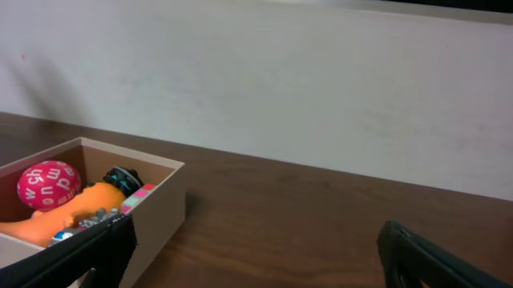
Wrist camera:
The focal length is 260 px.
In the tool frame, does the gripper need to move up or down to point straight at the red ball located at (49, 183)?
down

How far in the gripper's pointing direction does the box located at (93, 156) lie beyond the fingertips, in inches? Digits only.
11.2

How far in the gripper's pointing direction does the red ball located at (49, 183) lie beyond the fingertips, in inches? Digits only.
7.3

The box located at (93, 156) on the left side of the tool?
Yes

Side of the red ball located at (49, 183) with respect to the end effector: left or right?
left

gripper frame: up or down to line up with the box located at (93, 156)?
down

